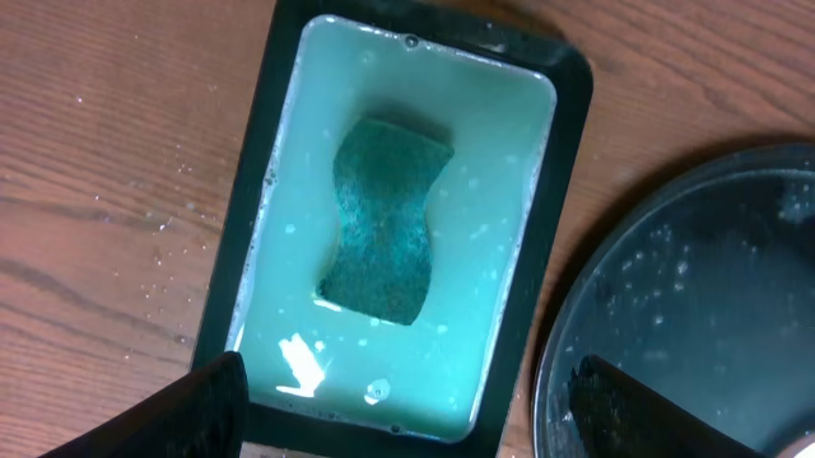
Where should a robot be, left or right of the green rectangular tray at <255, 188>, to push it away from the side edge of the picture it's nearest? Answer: left
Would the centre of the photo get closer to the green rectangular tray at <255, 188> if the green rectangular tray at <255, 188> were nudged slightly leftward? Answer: no
